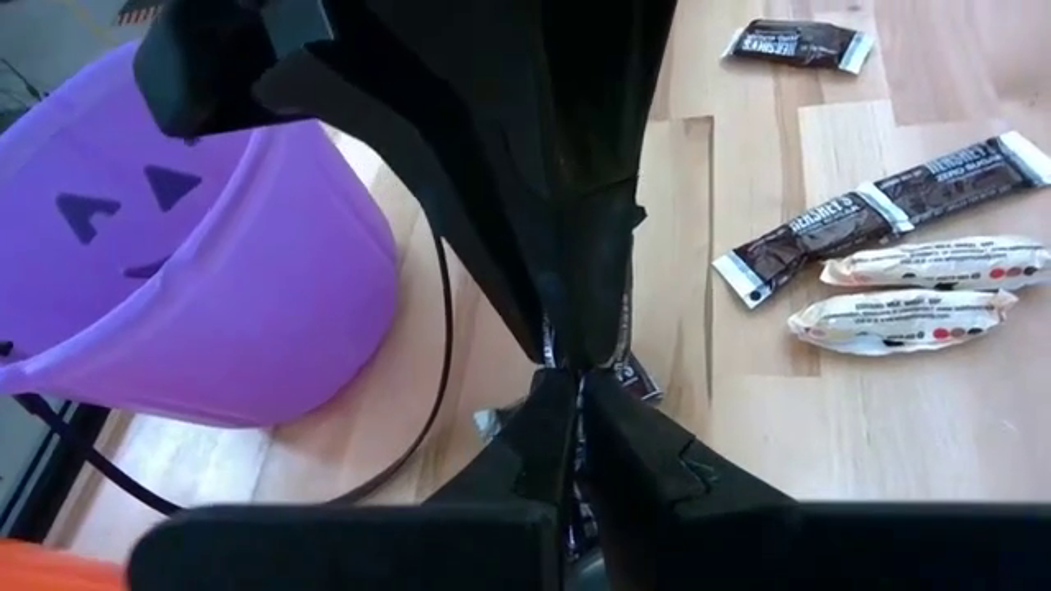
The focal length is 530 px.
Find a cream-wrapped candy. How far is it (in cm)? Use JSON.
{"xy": [881, 322], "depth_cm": 21.1}
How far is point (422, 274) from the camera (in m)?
0.31
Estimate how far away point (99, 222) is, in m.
0.28
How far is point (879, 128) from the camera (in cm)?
26.7
